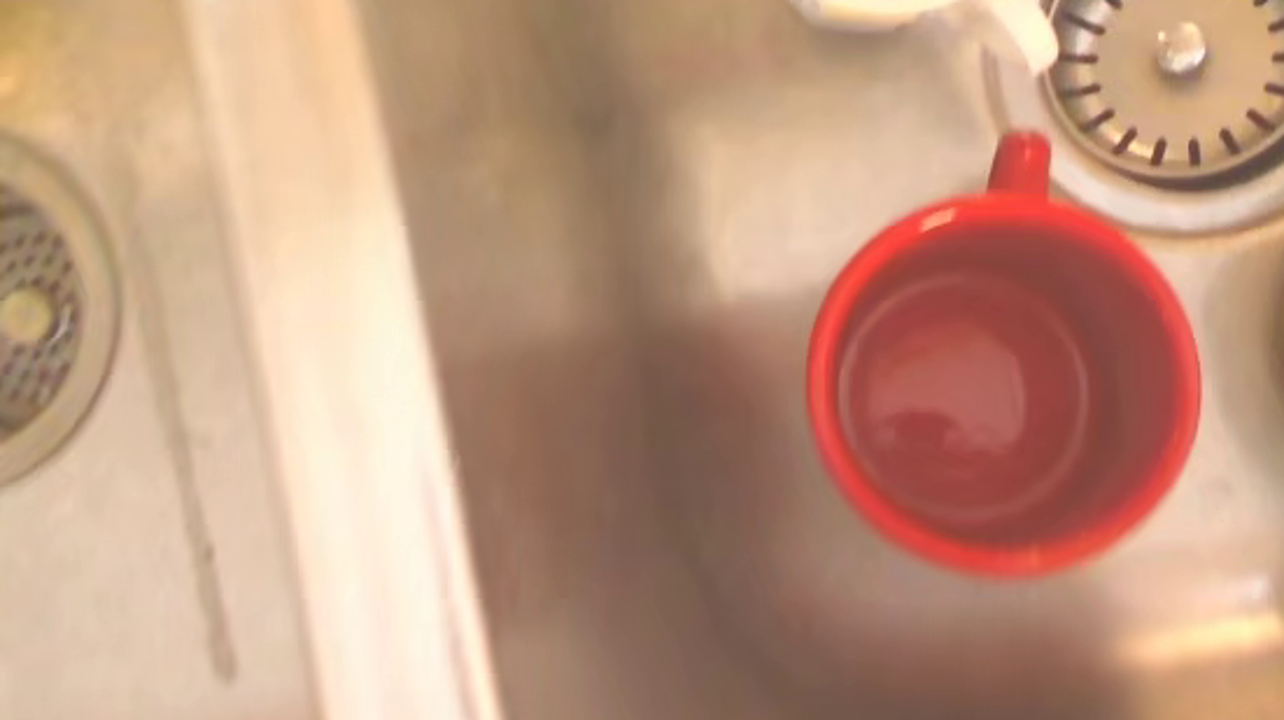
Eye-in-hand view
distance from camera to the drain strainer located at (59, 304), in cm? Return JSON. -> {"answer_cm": 44.7}
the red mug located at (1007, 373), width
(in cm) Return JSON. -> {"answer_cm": 9.2}
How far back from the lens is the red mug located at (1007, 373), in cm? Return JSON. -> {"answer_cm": 42.2}
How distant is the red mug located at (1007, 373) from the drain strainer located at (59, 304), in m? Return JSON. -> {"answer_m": 0.299}
